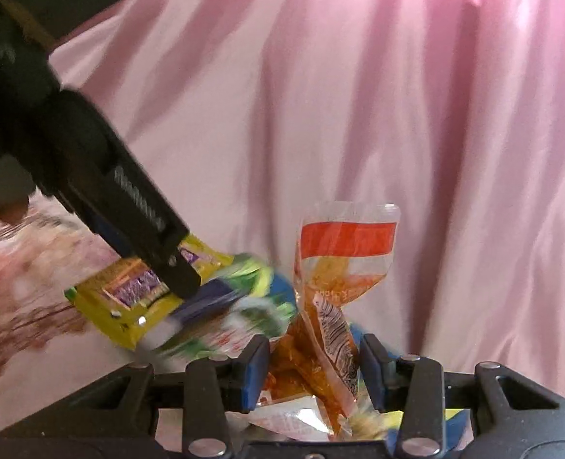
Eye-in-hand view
> Give the 3D distance separating the spot at pixel x=16, y=137 and the orange bag at x=335, y=304. I need it in m. No need to be exact. Number only.
0.16
> Give the 3D distance separating the spot at pixel x=121, y=185 and the spot at pixel x=345, y=123. I need it in m. No need to be exact. Number only.
0.35
> Give the 3D distance separating the spot at pixel x=317, y=11 and the spot at pixel x=474, y=402. I need it in m. No need to be exact. Number only.
0.49
